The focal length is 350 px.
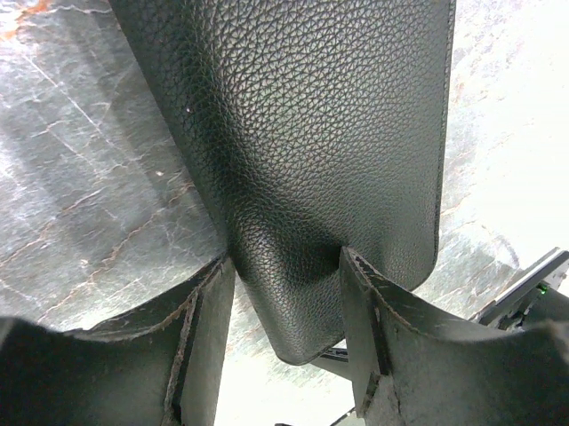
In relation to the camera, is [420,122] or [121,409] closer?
[121,409]

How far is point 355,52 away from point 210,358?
0.107m

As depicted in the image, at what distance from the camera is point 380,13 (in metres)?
0.113

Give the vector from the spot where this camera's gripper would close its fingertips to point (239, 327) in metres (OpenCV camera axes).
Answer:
(-0.023, 0.038, 0.024)

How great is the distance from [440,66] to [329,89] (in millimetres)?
54

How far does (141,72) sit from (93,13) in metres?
0.018

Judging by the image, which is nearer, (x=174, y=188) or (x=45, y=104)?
(x=45, y=104)

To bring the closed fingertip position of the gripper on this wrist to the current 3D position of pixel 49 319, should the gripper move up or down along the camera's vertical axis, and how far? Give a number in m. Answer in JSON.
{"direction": "down", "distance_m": 0.018}

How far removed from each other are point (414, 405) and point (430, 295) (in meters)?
0.240

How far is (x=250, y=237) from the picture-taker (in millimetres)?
126

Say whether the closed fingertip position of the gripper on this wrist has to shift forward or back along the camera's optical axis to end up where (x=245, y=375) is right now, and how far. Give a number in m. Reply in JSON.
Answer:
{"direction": "forward", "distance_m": 0.044}

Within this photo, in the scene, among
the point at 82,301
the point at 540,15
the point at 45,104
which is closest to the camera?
the point at 45,104

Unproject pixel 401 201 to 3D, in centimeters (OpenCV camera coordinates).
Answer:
(5.1, -0.6, 15.9)

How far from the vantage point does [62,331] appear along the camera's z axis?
12.3 centimetres

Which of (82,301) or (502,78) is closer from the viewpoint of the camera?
(82,301)

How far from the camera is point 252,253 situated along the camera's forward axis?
0.130 meters

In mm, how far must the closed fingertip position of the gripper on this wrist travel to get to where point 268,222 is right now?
30

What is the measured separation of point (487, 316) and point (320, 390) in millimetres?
239

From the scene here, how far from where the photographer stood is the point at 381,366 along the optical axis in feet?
0.260

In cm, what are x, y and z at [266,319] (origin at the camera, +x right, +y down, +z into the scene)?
(-1.0, 4.7, 15.4)

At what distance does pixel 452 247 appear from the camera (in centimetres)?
27.0

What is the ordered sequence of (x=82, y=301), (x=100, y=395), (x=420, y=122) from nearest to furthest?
(x=100, y=395), (x=82, y=301), (x=420, y=122)

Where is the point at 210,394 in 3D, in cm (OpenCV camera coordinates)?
(-2.4, 5.4, 10.3)

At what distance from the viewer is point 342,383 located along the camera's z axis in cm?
26.4

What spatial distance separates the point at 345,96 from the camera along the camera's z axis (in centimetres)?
11.8

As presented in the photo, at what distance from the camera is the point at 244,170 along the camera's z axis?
11.2cm

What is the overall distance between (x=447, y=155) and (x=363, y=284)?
14.5 cm
